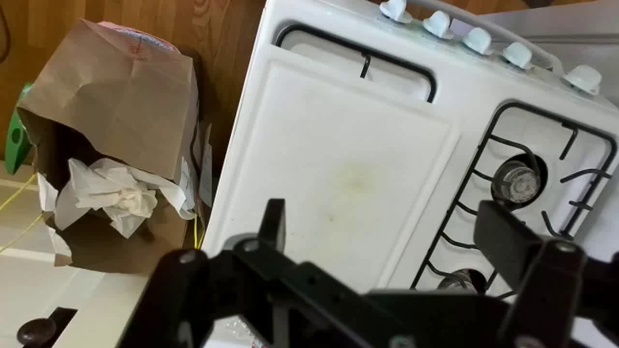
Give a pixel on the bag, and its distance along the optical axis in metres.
(x=131, y=97), 0.59 m
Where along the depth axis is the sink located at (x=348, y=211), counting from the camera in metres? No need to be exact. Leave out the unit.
not in this picture
